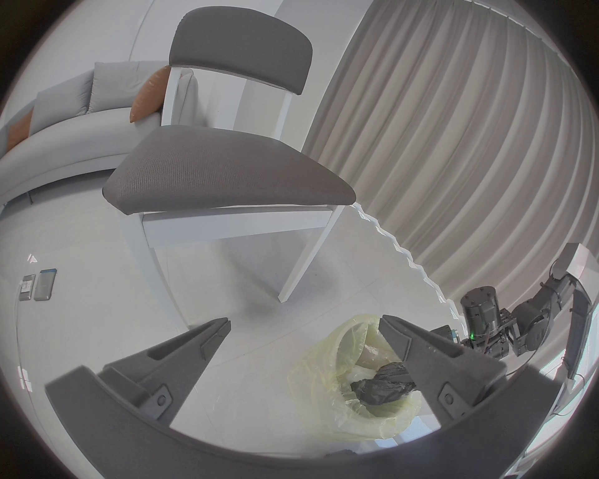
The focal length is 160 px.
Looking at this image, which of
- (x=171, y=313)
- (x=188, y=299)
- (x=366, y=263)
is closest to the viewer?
(x=171, y=313)

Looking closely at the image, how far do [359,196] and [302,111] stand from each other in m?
1.228

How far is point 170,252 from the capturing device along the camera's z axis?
0.538m

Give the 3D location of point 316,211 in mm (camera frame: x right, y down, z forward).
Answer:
(32, -56, 315)

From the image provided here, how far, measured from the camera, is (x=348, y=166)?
5.081 ft

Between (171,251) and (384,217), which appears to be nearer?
(171,251)

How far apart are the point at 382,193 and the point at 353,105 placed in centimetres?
102.9

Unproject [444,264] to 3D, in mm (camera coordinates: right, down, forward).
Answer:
(1099, 185, 967)

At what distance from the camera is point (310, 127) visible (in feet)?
5.965

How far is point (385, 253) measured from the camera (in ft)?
3.706

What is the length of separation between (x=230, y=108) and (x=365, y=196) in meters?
1.361

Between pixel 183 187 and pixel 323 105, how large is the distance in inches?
87.59

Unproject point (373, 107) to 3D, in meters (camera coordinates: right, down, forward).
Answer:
(0.712, -1.284, 1.206)

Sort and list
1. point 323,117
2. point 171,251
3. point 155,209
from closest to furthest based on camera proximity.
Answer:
point 155,209
point 171,251
point 323,117

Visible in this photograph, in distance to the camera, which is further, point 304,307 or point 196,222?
point 304,307

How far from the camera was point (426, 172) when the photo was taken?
3.253 ft

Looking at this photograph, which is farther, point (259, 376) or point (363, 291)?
point (363, 291)

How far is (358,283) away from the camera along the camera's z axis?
0.792 m

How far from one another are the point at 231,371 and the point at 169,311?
237 millimetres

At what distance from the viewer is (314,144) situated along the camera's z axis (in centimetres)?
188.0

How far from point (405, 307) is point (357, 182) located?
119.1cm

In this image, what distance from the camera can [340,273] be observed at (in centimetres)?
80.1

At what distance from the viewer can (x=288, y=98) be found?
16.69 inches
